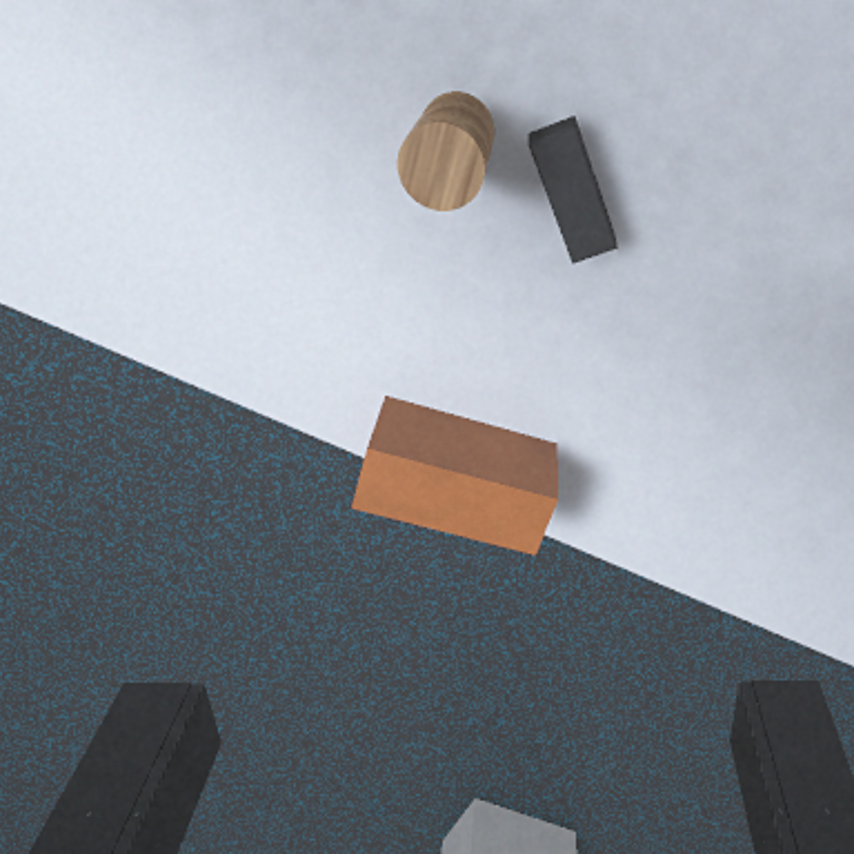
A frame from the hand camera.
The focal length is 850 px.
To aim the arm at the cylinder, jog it three centimetres to the left and two centimetres up.
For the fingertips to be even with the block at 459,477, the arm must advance twenty-six centimetres.
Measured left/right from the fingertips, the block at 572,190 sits two centimetres to the right.
